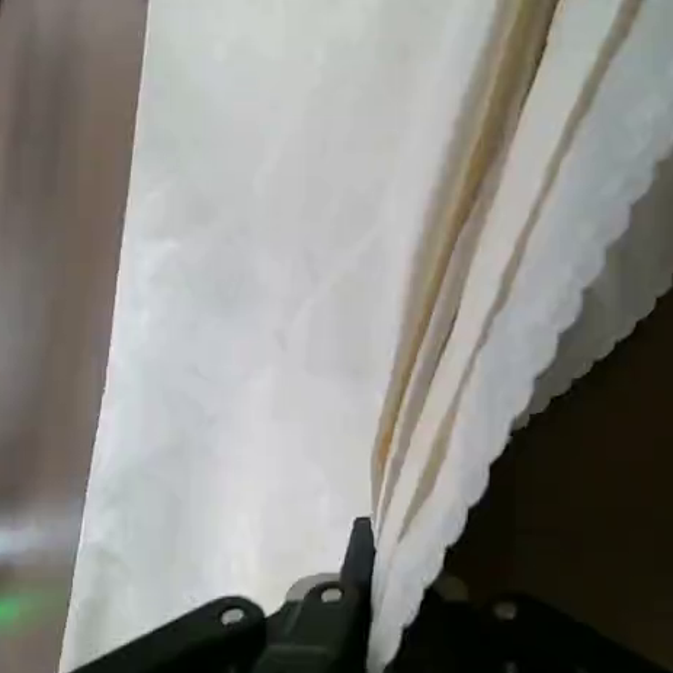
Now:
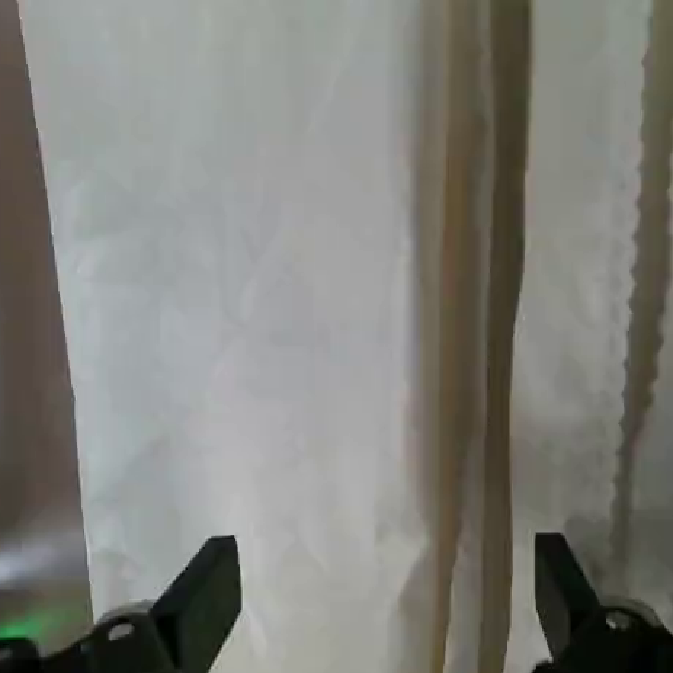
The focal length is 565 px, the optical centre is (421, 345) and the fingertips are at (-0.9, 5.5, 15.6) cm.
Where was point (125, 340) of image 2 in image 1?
[169, 343]
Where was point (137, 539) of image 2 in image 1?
[134, 538]
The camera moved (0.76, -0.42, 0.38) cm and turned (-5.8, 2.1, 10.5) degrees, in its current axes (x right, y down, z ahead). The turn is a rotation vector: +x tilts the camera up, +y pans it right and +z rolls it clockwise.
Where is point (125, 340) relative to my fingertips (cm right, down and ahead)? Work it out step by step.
In image 1: (169, 343)
Lens distortion: small
Without the rotation = (169, 343) rotated by (5.8, -2.1, -10.5) degrees = (142, 334)
Disparity in x = 142 - 125 = 17 px
Pixels from centre = 142 - 421 = -279 px
Depth = (focal length * move right - pixels from centre * move ahead) / disparity = (565 * 0.76 - (-279) * 0.38) / 17 = (429.4 - (-106.02)) / 17 = 535.42 / 17 = 31.5 cm
Right of the camera ~ -16.7 cm
Down from the camera ~ -0.3 cm
From the fingertips = (right, down, depth) - fingertips = (-16.7, -0.3, 31.5) - (-0.9, 5.5, 15.6) = (-15.8, -5.8, 15.9) cm
If I closed now, would that point be between the fingertips? no
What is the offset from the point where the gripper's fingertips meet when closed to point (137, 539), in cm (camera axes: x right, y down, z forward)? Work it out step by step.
In image 1: (134, 538)
Lens distortion: small
Without the rotation = (134, 538) rotated by (5.8, -2.1, -10.5) degrees = (152, 529)
Disparity in x = 152 - 137 = 15 px
Pixels from centre = 152 - 421 = -269 px
Depth = (focal length * move right - pixels from centre * move ahead) / disparity = (565 * 0.76 - (-269) * 0.38) / 15 = (429.4 - (-102.22)) / 15 = 531.62 / 15 = 35.4 cm
Right of the camera ~ -18.0 cm
Down from the camera ~ 12.3 cm
From the fingertips = (right, down, depth) - fingertips = (-18.0, 12.3, 35.4) - (-0.9, 5.5, 15.6) = (-17.1, 6.8, 19.8) cm
If I closed now, would that point be between the fingertips? no
